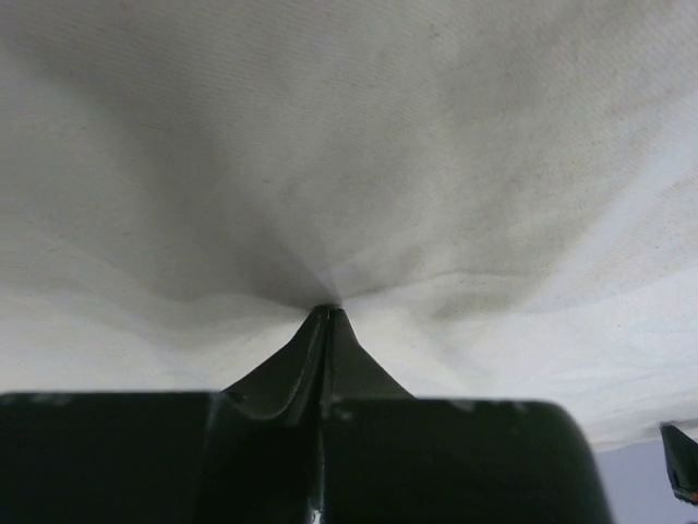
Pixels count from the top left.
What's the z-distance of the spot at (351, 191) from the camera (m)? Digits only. 0.095
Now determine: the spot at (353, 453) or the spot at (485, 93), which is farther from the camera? spot at (485, 93)
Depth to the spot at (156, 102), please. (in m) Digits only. 0.070
